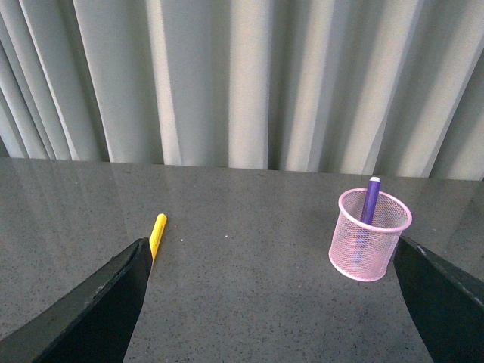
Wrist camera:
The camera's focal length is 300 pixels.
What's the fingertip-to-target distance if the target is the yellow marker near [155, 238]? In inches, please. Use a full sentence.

The straight-line distance between the gripper tips and the yellow marker near [155, 238] is 14.8 inches.

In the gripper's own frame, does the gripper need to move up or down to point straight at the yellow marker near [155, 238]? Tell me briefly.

Move down.

